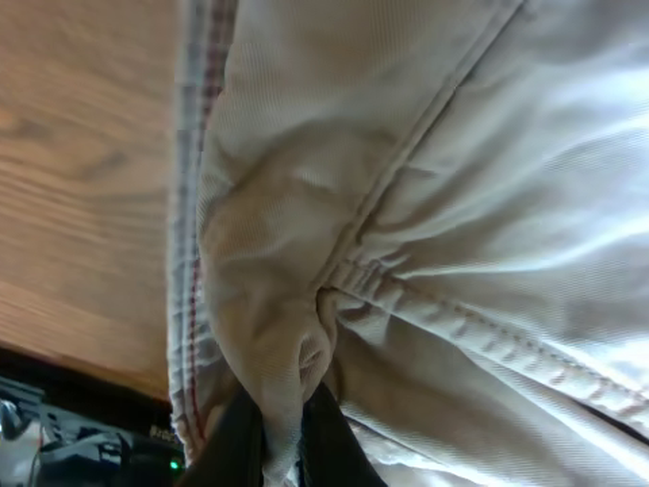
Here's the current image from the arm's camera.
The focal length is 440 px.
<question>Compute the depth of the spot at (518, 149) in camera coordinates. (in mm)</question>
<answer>146 mm.</answer>
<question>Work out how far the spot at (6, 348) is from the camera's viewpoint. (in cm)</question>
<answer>28.6 cm.</answer>
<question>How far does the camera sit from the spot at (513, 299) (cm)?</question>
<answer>17.7 cm.</answer>
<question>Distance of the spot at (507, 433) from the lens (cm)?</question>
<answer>19.1 cm.</answer>
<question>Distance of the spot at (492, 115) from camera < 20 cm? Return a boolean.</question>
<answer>True</answer>
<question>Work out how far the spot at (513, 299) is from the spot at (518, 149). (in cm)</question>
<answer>6.2 cm.</answer>
